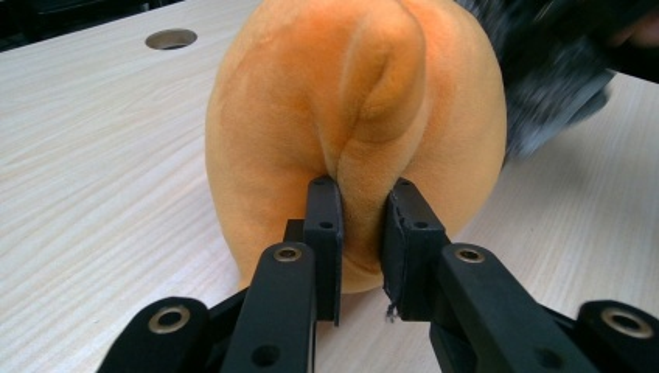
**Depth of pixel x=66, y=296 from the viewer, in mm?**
152mm

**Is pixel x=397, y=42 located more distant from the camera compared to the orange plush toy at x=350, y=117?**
no

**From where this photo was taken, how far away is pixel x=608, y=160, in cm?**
23.3cm

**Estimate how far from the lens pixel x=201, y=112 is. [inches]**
9.9in

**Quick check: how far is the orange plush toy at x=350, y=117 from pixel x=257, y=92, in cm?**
3.2cm

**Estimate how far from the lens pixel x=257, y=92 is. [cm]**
10.6cm

